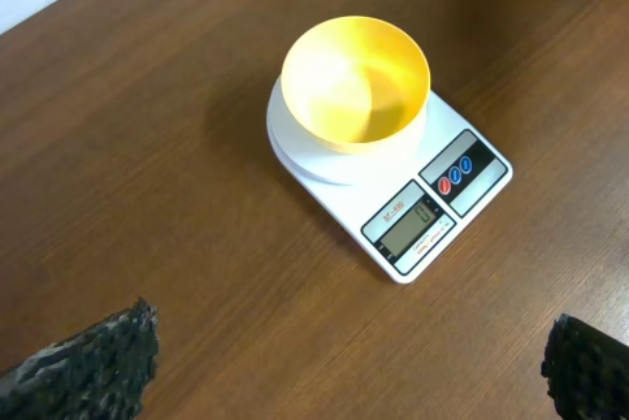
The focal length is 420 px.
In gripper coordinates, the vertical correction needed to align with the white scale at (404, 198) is 10.2 cm down.
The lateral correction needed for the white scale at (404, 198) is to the right.
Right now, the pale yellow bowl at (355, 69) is 32.7 cm from the gripper tips.
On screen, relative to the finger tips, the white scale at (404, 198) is higher.
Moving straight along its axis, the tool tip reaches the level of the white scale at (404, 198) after 26.0 cm.
